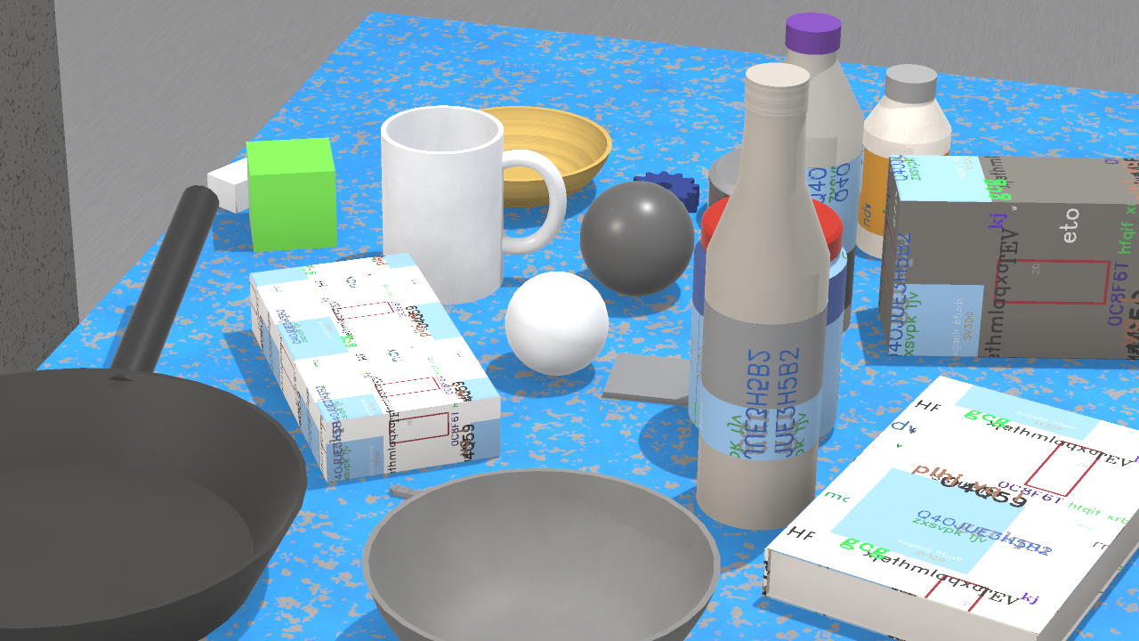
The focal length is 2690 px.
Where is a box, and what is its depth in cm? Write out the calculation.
Location: (374, 367)
Edges: (277, 379), (470, 350)
Span in the image = √((470 − 277)² + (379 − 350)²) = 195 px
True span ≈ 10.8 cm
Distance from the camera = focal length × true span / span in the image = 2690 × 10.8 / 195 = 149.0 cm
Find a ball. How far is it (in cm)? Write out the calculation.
Location: (556, 323)
Edges: (557, 271), (557, 375)
Span in the image = 375 − 271 = 104 px
True span ≈ 5.6 cm
Distance from the camera = focal length × true span / span in the image = 2690 × 5.6 / 104 = 144.8 cm
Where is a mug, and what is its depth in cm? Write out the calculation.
Location: (456, 198)
Edges: (380, 134), (521, 254)
Span in the image = √((521 − 380)² + (254 − 134)²) = 185 px
True span ≈ 11.1 cm
Distance from the camera = focal length × true span / span in the image = 2690 × 11.1 / 185 = 161.4 cm
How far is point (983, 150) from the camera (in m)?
1.762
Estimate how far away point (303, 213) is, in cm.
160.4
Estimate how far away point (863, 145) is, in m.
1.601
